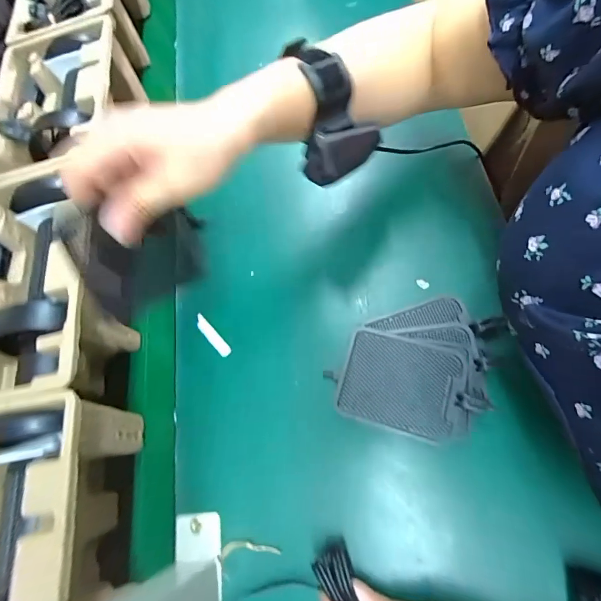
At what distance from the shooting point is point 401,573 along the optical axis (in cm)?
25.9

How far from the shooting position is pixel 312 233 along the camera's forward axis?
40.0 centimetres

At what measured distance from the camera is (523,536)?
0.267 metres

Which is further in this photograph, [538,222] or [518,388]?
[518,388]

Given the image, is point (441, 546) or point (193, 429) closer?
point (441, 546)

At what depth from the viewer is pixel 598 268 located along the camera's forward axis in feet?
0.550

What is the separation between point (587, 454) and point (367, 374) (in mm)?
156

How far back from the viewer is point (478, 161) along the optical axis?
37.8 centimetres

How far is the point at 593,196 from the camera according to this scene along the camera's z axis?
0.171m

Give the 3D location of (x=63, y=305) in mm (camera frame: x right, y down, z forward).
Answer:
(-211, 4, 319)

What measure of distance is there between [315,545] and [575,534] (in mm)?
192

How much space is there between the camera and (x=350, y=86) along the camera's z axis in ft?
0.877

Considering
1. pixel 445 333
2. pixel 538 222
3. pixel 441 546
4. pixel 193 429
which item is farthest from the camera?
pixel 193 429

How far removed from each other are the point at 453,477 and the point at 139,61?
68.1 cm

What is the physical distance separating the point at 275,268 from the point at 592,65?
0.976 ft

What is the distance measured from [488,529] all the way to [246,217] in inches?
13.98

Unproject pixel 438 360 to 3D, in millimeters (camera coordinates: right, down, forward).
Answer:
(117, 51, 305)

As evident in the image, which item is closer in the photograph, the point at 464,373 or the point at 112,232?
the point at 112,232

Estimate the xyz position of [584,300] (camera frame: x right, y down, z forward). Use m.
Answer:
(0.138, 0.000, 0.173)

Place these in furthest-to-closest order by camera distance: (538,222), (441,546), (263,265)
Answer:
1. (263,265)
2. (441,546)
3. (538,222)

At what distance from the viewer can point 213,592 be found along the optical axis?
0.878 feet

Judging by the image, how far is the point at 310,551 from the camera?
28.3 centimetres

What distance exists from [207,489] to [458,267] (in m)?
0.317
